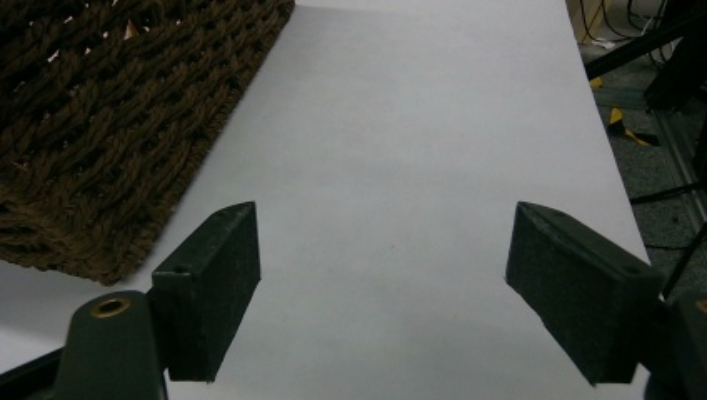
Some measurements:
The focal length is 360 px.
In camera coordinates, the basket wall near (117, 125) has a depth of 14.2 cm.
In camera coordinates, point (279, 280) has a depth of 15.9 cm.
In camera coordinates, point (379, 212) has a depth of 18.0 cm.
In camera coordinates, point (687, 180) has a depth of 96.5 cm.
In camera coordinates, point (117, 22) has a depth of 13.4 cm.
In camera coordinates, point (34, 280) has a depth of 16.1 cm.
